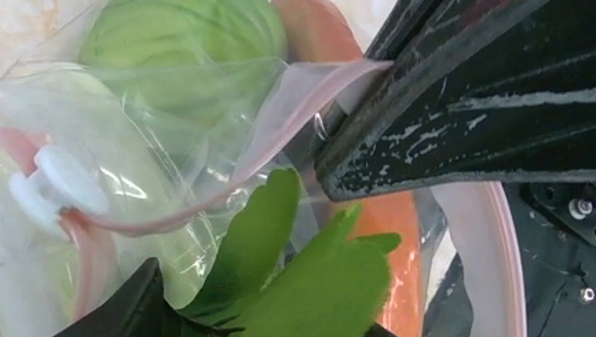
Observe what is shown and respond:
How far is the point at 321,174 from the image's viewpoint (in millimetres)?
131

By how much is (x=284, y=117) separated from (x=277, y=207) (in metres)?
0.02

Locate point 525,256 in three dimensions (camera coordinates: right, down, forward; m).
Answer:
(0.136, 0.054, 0.376)

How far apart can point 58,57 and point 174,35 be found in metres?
0.11

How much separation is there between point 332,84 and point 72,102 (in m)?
0.11

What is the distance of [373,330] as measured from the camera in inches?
3.88

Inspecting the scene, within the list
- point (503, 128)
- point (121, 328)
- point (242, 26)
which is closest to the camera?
point (121, 328)

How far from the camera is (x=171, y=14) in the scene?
227mm

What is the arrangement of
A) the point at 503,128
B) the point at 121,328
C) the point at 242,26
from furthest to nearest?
the point at 242,26, the point at 503,128, the point at 121,328

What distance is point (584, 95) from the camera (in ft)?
0.35

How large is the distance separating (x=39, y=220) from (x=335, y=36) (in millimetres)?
174

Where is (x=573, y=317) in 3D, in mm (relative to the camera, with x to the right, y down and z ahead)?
(163, 89, 372)

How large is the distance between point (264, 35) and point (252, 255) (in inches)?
6.10

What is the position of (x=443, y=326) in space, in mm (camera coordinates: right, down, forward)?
(80, 89, 340)

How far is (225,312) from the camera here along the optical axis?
0.11 meters

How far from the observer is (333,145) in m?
0.13

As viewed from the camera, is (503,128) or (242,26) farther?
(242,26)

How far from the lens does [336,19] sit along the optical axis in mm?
286

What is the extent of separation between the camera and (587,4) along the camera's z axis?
98mm

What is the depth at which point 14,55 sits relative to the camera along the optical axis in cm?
29.3

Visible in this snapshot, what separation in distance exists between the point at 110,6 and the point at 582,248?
318 mm

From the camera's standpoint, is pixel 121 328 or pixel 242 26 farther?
pixel 242 26

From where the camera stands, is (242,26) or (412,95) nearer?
(412,95)
